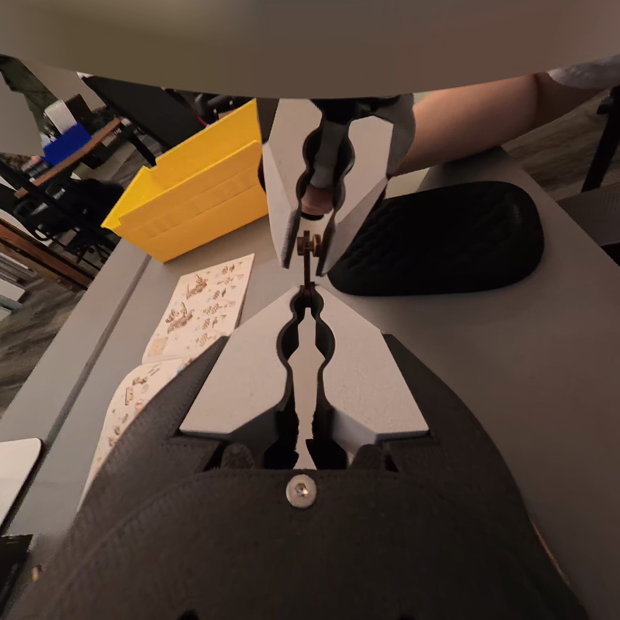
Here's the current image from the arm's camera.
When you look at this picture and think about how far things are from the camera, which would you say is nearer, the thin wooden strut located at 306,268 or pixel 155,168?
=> thin wooden strut located at 306,268
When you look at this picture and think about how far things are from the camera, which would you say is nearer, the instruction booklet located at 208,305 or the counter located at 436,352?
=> counter
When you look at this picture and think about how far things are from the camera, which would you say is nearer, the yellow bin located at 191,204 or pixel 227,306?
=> pixel 227,306
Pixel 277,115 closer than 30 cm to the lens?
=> Yes
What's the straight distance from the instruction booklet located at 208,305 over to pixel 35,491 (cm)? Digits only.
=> 27.2
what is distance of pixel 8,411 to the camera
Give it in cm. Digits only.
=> 40.7
